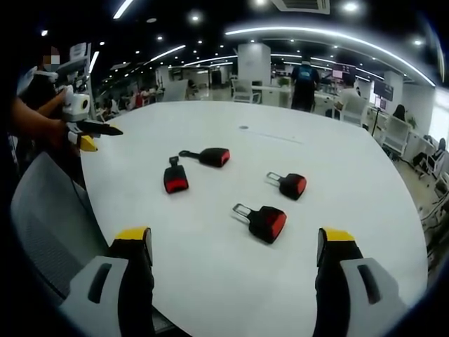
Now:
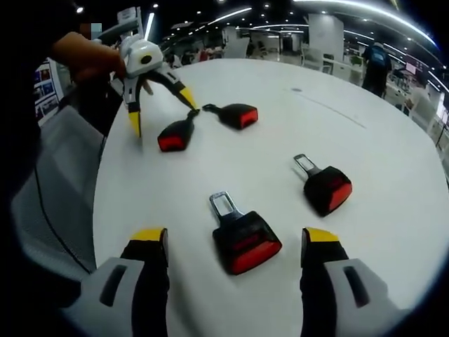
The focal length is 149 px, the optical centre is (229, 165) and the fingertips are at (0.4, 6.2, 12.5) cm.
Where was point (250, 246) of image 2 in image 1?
[274, 219]
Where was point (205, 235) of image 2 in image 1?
[244, 232]
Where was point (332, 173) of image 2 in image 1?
[292, 176]
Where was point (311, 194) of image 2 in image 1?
[285, 191]
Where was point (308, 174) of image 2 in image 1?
[279, 181]
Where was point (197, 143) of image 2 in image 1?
[191, 182]
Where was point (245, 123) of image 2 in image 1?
[223, 161]
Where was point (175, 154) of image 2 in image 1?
[181, 192]
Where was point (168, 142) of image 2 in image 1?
[173, 185]
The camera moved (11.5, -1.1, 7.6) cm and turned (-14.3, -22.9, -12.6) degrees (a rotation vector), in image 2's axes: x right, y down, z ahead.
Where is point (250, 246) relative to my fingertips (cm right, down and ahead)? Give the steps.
Match in image 1: (274, 219)
Lens distortion: large, but it has little effect on this depth
Without the rotation = (274, 219) rotated by (14.3, 22.9, 12.6) degrees = (333, 203)
Disparity in x = 333 − 250 = 83 px
Pixels from centre = 333 − 229 = 104 px
Depth = (focal length × move right − pixels from centre × move ahead) / disparity = (149 × 11.5 − 104 × 7.6) / 83 = (1713.5 − 790.4) / 83 = 923.1 / 83 = 11.1 cm
Right of the camera ≈ 1.8 cm
Down from the camera ≈ 6.8 cm
Offset = (right, down, depth) − fingertips = (1.8, 6.8, 11.1) − (0.4, 6.2, 12.5) = (1.4, 0.6, -1.4) cm
Between the fingers? yes
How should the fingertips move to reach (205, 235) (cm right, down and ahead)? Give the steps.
Match in image 1: (244, 232)
Lens distortion: small
Without the rotation = (244, 232) rotated by (14.3, 22.9, 12.6) degrees = (294, 204)
Disparity in x = 294 − 205 = 89 px
Pixels from centre = 294 − 229 = 65 px
Depth = (focal length × move right − pixels from centre × move ahead) / disparity = (149 × 11.5 − 65 × 7.6) / 89 = (1713.5 − 494) / 89 = 1219.5 / 89 = 13.7 cm
Right of the camera ≈ -2.4 cm
Down from the camera ≈ 7.0 cm
Offset = (right, down, depth) − fingertips = (-2.4, 7.0, 13.7) − (0.4, 6.2, 12.5) = (-2.8, 0.8, 1.2) cm
Between the fingers? maybe
